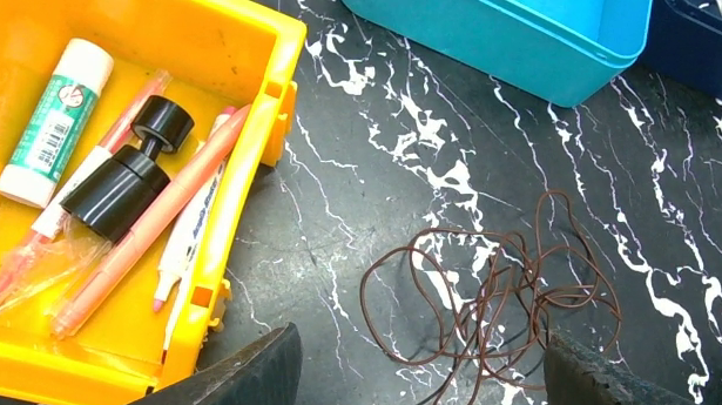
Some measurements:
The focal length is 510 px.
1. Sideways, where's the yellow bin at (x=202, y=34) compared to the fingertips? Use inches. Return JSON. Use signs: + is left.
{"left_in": 3.8}
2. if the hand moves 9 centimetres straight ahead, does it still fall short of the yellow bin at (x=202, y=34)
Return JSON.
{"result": true}
